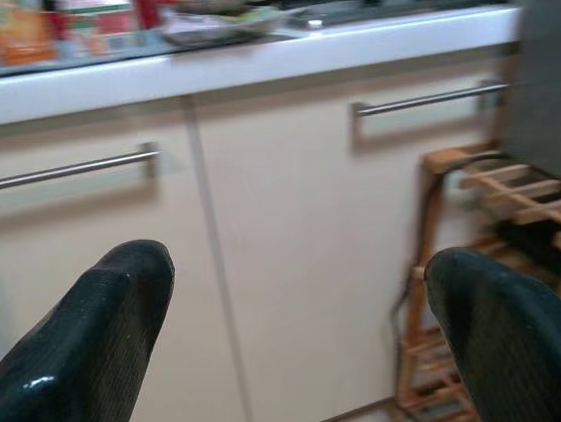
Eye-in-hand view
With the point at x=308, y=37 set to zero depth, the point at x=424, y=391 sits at 36.1 centimeters.
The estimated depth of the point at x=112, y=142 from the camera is 42.5 centimeters.
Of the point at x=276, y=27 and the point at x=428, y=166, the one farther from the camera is the point at x=428, y=166.
